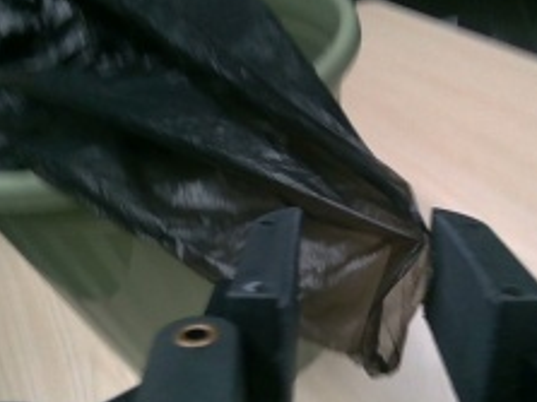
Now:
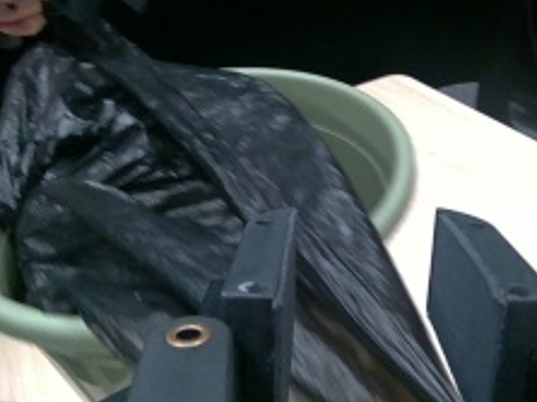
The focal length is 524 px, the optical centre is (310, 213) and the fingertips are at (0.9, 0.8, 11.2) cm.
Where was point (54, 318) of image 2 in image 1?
[1, 179]
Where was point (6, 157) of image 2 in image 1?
out of view
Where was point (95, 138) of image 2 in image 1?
[37, 34]
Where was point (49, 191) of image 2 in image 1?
out of view
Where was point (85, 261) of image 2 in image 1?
[41, 139]
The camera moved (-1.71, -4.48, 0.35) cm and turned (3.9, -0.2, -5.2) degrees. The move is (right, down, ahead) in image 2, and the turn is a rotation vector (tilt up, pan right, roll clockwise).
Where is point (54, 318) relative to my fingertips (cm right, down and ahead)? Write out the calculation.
Match in image 1: (1, 179)
Lens distortion: small
Corrected for the turn = (1, 179) rotated by (-3.9, 0.2, 5.2) degrees = (7, 187)
Shift in y = 187 − 318 = -131 px
Pixels from centre = 187 − 213 = -26 px
Depth = (focal length × move down − pixels from centre × move ahead) ÷ shift = (524 × (-4.48) − (-26) × 0.35) ÷ (-131) = (-2347.52 − (-9.1)) ÷ (-131) = -2338.42 ÷ (-131) = 17.9 cm
Right of the camera = (x − centre x) × depth ÷ focal length = (54 − 310) × 17.9 ÷ 524 = -8.7 cm
Down from the camera = (y − centre y) × depth ÷ focal length = (318 − 213) × 17.9 ÷ 524 = 3.6 cm
From the fingertips = (right, down, depth) − fingertips = (-8.7, 3.6, 17.9) − (0.9, 0.8, 11.2) = (-9.6, 2.8, 6.7) cm
Would closing now pinch that exact spot? no
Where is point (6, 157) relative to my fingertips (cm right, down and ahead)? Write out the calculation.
Match in image 1: out of view, so can't triangulate
Depth ≈ 26.0 cm
Right of the camera ≈ -15.3 cm
Down from the camera ≈ -2.8 cm
From the fingertips = (right, down, depth) − fingertips = (-15.3, -2.8, 26.0) − (0.9, 0.8, 11.2) = (-16.2, -3.6, 14.8) cm
Would closing now pinch that exact spot? no
